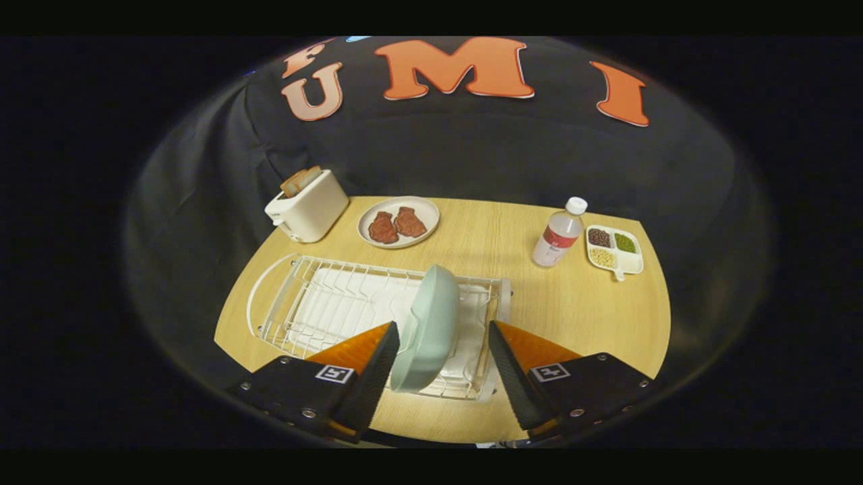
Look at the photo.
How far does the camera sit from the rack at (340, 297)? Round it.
0.40 m
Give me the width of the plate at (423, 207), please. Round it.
0.20 m
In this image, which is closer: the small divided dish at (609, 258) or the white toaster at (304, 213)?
the small divided dish
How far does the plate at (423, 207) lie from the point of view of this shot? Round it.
0.52 m
